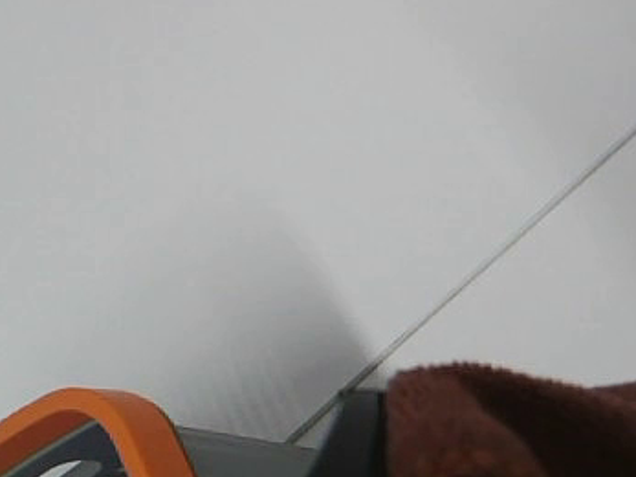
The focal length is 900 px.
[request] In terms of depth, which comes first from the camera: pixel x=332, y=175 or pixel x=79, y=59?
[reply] pixel x=332, y=175
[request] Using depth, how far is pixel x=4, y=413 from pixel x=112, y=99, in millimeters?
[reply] around 254 millimetres
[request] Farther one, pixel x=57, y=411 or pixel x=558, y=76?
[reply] pixel x=558, y=76
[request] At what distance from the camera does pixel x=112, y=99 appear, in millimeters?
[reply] around 731 millimetres
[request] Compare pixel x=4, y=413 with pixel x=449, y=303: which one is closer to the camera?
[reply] pixel x=449, y=303
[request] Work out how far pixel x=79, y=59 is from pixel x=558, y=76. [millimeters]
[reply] around 434 millimetres
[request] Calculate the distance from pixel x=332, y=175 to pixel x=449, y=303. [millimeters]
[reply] around 124 millimetres
